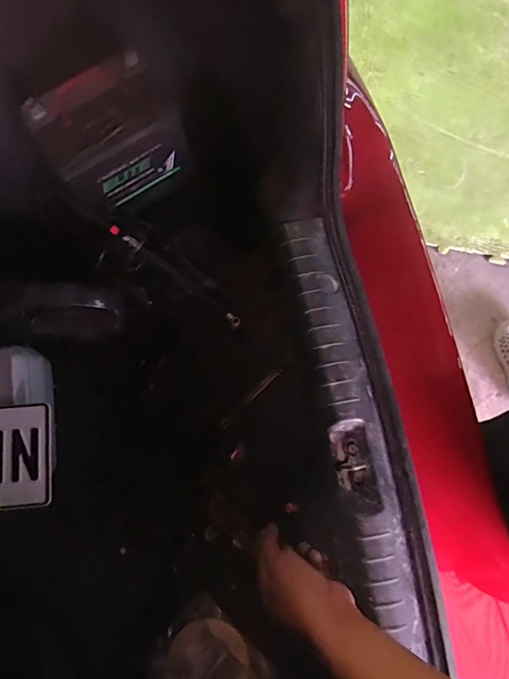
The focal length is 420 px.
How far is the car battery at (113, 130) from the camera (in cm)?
65.9
